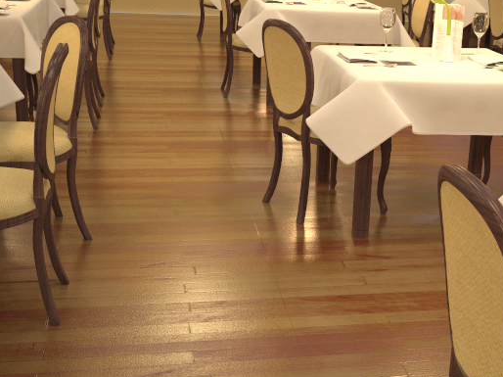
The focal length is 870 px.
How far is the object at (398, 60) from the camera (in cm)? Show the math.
Opposite edges: (380, 61), (415, 62)
Actual size ~ 17.5 cm
Size in pixels = sqrt((415 - 380)**2 + (62 - 61)**2) = 35 px
Depth = focal length * actual size / size in pixels = 870 * 17.5 / 35 = 435.0 cm
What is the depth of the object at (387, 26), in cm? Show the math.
Opposite edges: (387, 7), (387, 52)
Actual size ~ 23.8 cm
Size in pixels = 52 - 7 = 45 px
Depth = focal length * actual size / size in pixels = 870 * 23.8 / 45 = 460.1 cm
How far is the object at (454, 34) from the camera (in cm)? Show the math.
Opposite edges: (457, 4), (452, 61)
Actual size ~ 29.4 cm
Size in pixels = sqrt((457 - 452)**2 + (61 - 4)**2) = 57 px
Depth = focal length * actual size / size in pixels = 870 * 29.4 / 57 = 448.7 cm
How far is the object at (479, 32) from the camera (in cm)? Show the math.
Opposite edges: (478, 12), (478, 52)
Actual size ~ 21.4 cm
Size in pixels = 52 - 12 = 40 px
Depth = focal length * actual size / size in pixels = 870 * 21.4 / 40 = 465.4 cm
